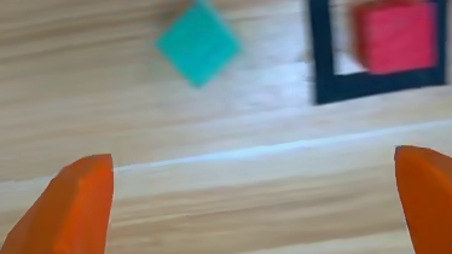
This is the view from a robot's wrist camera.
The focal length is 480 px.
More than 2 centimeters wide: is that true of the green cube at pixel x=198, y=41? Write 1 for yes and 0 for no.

1

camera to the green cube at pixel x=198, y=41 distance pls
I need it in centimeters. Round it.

30 centimeters

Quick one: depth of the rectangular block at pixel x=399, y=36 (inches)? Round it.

12 inches

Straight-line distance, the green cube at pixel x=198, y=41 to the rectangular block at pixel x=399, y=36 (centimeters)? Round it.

13 centimeters

